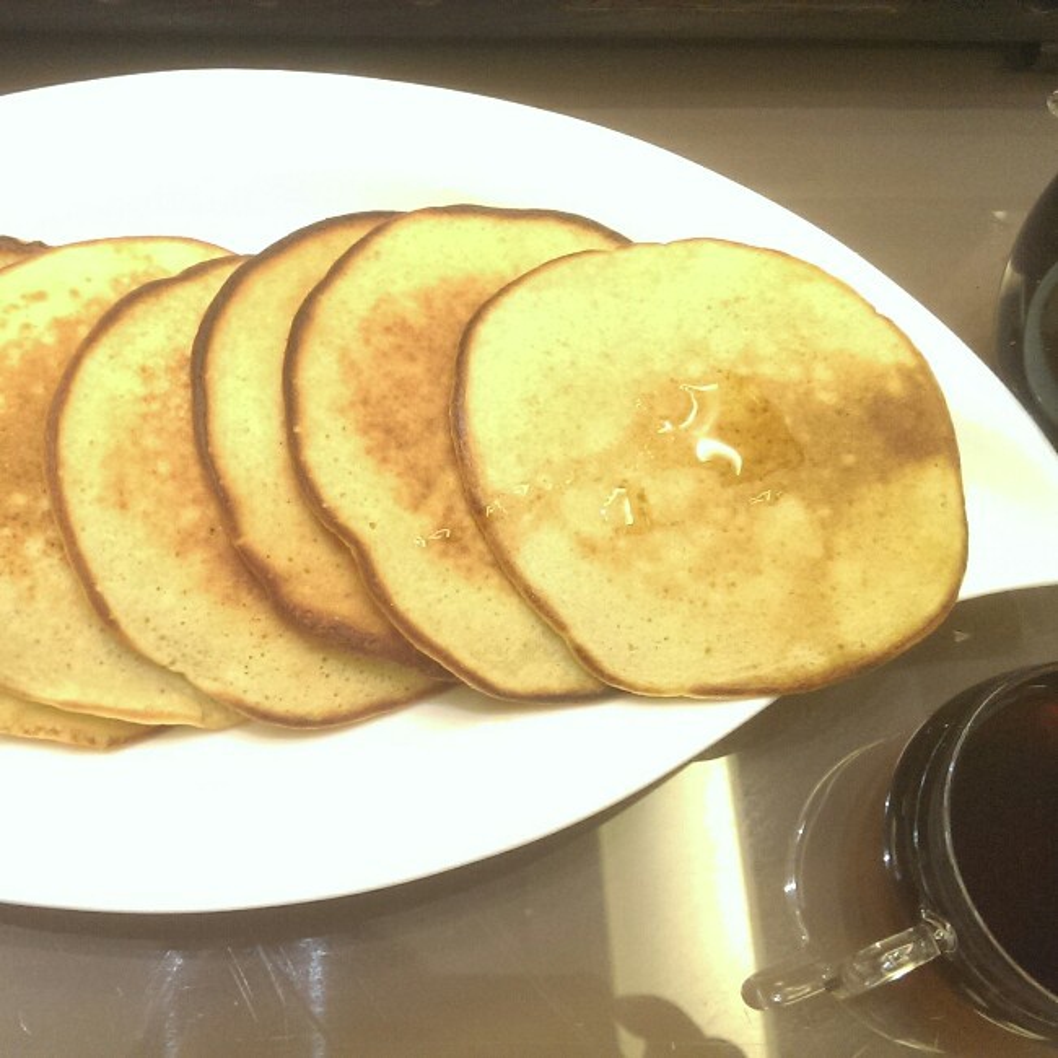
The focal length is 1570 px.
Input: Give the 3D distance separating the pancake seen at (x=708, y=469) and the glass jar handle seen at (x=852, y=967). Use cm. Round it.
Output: 10 centimetres
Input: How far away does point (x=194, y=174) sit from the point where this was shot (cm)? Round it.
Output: 35 centimetres
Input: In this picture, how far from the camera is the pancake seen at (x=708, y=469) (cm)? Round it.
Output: 31 centimetres
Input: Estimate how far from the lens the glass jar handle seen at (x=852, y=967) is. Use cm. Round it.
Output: 31 centimetres
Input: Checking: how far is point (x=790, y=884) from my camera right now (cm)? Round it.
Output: 33 centimetres
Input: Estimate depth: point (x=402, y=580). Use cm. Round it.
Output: 30 centimetres
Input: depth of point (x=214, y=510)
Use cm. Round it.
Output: 31 centimetres
